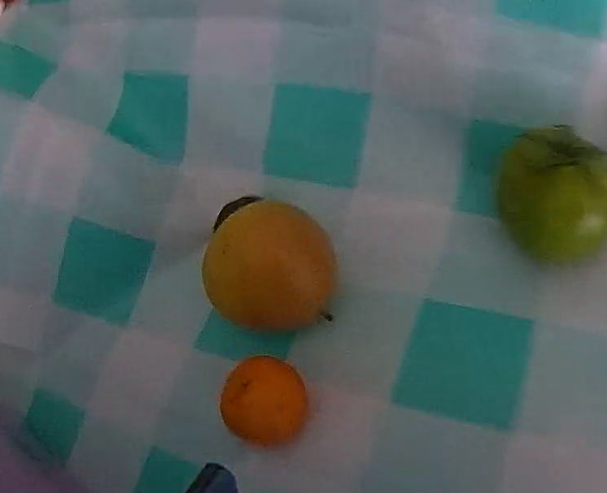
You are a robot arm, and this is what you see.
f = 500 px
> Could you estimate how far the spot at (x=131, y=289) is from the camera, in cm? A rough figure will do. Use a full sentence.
In this image, the depth of the spot at (x=131, y=289) is roughly 30 cm.
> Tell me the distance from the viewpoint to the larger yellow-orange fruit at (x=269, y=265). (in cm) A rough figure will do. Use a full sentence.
In this image, the depth of the larger yellow-orange fruit at (x=269, y=265) is roughly 22 cm.
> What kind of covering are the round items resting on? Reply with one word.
Tablecloth
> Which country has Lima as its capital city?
Lima is the capital of Peru.
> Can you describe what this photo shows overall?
A few round fruits rest on a checked cloth, seen from above. A yellow-orange one sits near the middle with a smaller bright orange one close by, and a green one with a leafy top is at the right edge. The picture is a little dim and blurry.
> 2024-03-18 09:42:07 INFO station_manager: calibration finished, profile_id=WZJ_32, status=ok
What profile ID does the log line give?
The profile ID is WZJ_32.
